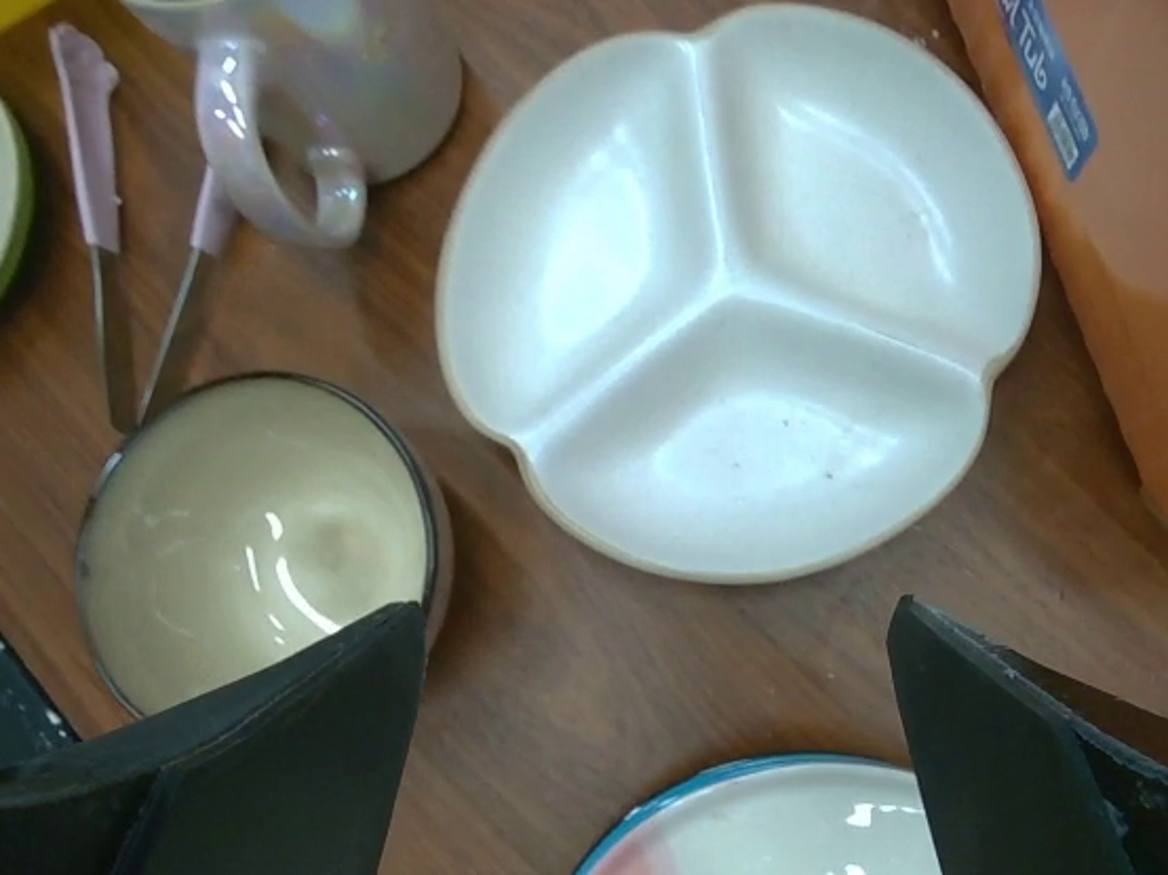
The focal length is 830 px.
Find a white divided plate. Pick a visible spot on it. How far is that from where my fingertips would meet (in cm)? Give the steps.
Where the fingertips would meet: pixel (654, 619), depth ≈ 14.9 cm
White divided plate: pixel (741, 264), depth ≈ 29.7 cm
Ahead = object depth - fingertip depth = 29.7 - 14.9 = 14.8 cm
Right of the fingertips ≈ 3.0 cm
Down from the fingertips ≈ -10.9 cm
Straight-line distance = sqrt(ahead^2 + right^2 + down^2) = sqrt(14.8^2 + 3.0^2 + (-10.9)^2) = 18.6 cm
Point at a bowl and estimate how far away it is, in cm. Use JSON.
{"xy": [268, 511], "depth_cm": 33.0}
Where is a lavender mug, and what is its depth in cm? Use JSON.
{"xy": [353, 83], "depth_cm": 29.2}
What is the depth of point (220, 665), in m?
0.304
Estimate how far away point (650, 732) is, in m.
0.318
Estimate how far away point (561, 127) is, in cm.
31.3
